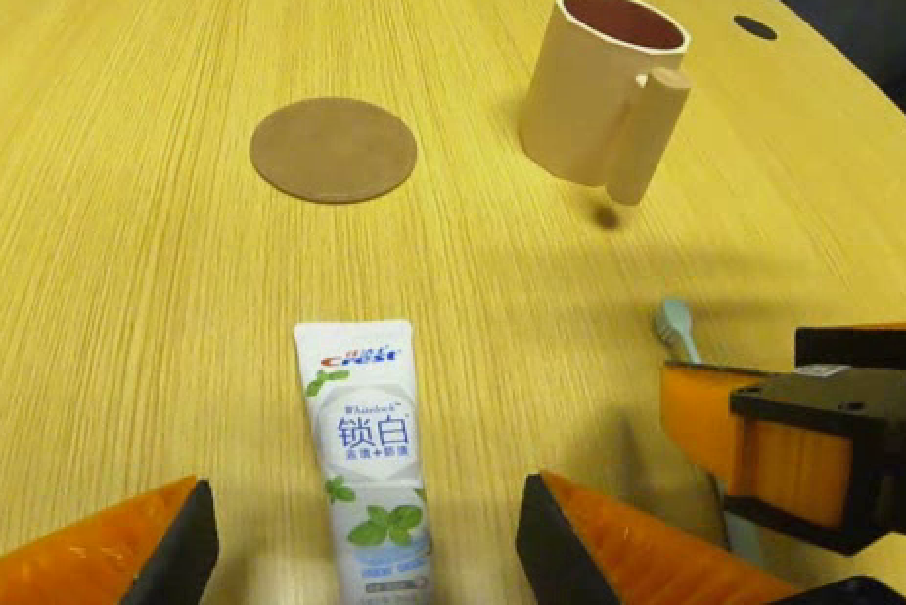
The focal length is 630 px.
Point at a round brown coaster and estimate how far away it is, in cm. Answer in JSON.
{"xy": [333, 149], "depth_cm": 32.9}
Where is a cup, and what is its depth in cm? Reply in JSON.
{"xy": [603, 87], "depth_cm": 28.3}
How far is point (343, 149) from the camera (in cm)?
33.0
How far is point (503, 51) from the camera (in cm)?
42.7
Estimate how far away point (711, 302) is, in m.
0.283
